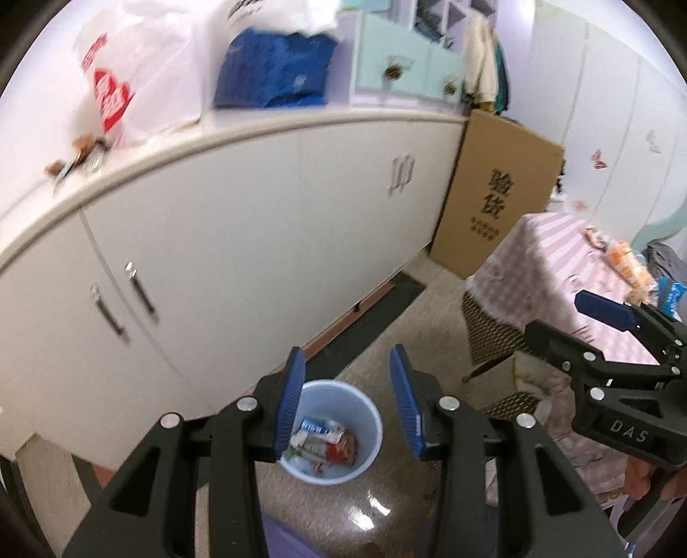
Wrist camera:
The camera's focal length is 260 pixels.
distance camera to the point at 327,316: 88.6 centimetres
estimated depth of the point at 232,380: 64.1 centimetres
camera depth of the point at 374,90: 59.7 centimetres
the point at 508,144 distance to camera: 81.4 centimetres
